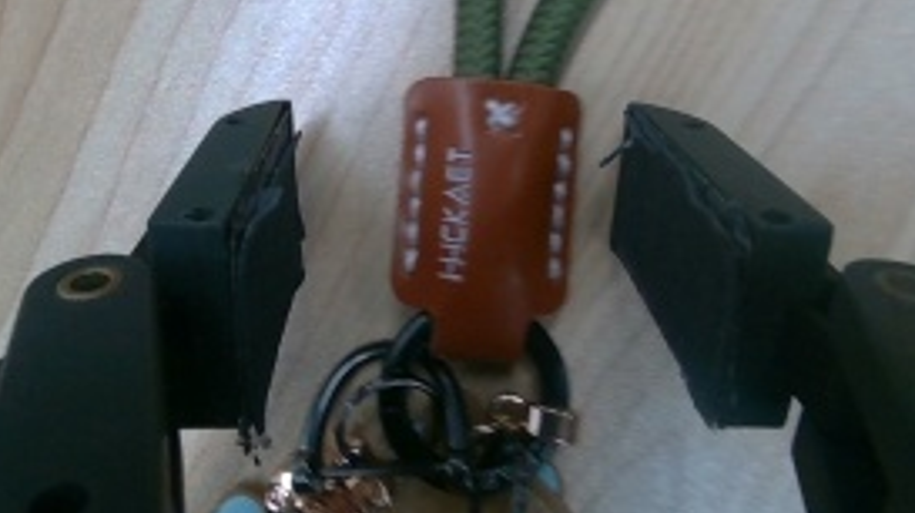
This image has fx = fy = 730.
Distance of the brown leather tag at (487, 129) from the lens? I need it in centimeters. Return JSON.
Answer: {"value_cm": 10}
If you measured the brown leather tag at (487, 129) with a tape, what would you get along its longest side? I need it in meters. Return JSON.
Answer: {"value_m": 0.04}
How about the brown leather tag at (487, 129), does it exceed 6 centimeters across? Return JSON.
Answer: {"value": false}
